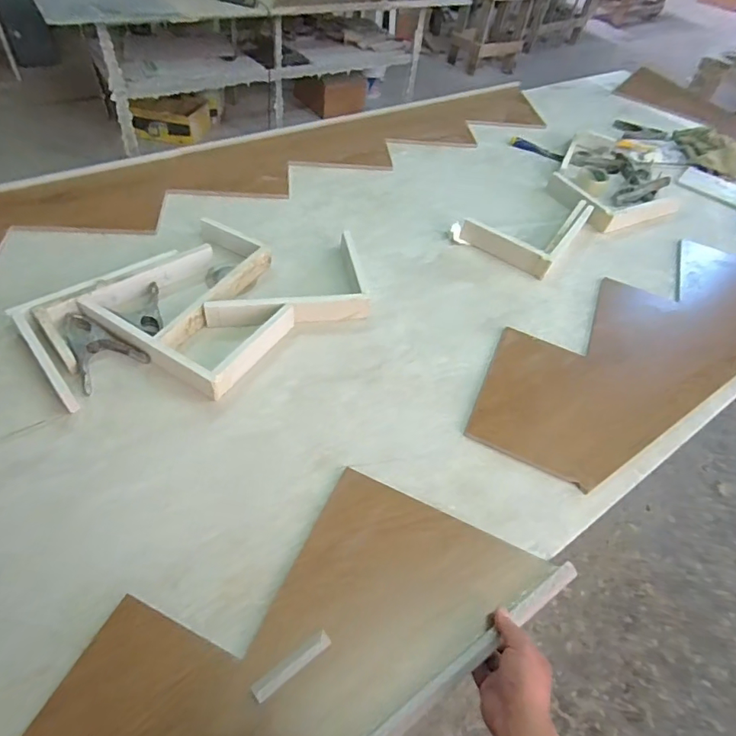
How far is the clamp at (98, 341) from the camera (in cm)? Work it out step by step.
Edge pixels: (65, 316), (149, 361)
Physical size ≈ 15.8 cm
Size in the image = √((149 - 65)² + (361 - 316)²) = 95 px
Focal length ≈ 470 px
Depth = focal length · physical size / size in the image = 470 · 15.8 / 95 = 78.2 cm
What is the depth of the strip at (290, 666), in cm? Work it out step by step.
Edge pixels: (253, 697), (327, 634)
Physical size ≈ 11.1 cm
Size in the image = √((327 - 253)² + (697 - 634)²) = 97 px
Depth = focal length · physical size / size in the image = 470 · 11.1 / 97 = 53.8 cm
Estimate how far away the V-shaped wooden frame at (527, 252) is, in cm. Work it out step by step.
Edge pixels: (449, 234), (593, 210)
Physical size ≈ 35.3 cm
Size in the image = √((593 - 449)² + (234 - 210)²) = 146 px
Depth = focal length · physical size / size in the image = 470 · 35.3 / 146 = 113.6 cm
